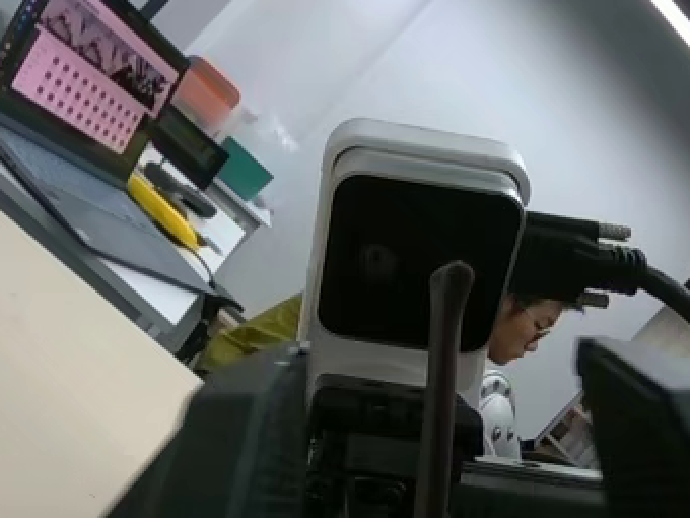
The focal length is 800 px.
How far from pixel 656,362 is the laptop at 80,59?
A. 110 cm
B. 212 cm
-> A
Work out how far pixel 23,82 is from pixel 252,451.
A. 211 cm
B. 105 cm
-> B
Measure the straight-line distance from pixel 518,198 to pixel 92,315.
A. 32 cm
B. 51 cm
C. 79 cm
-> B
